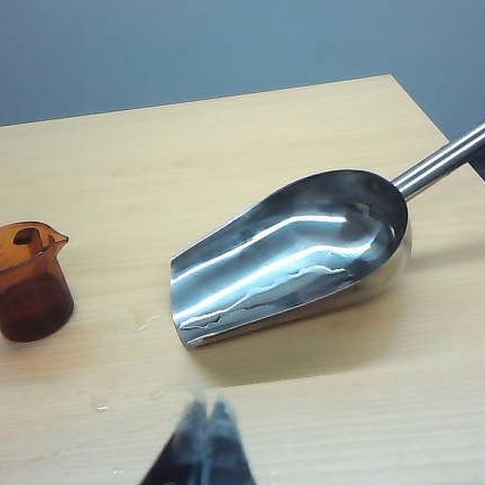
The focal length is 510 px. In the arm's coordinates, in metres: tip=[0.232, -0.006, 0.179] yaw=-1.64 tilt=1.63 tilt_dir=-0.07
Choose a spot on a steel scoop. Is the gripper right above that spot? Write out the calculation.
Steel scoop: at (309, 244)
Spot straight below the gripper: below the picture
Offset right in the picture ≈ 0.024 m
Offset up in the picture ≈ 0.240 m
Picture right, in the arm's axes = (cos(yaw), sin(yaw)) = (cos(-1.64), sin(-1.64)) = (-0.069, -0.998)
Picture up, in the arm's axes = (-sin(yaw), cos(yaw)) = (0.998, -0.069)
Move = offset right * picture right + offset up * picture up = 0.024 * (-0.069, -0.998) + 0.240 * (0.998, -0.069) = (0.238, -0.041) m
Target = tip + move = (0.232, -0.006) + (0.238, -0.041) = (0.470, -0.047) m
Distance to move = sqrt(0.238^2 + (-0.041)^2) = 0.242 m
Lined up (within 0.02 m)? 0.242 >= 0.02, so no
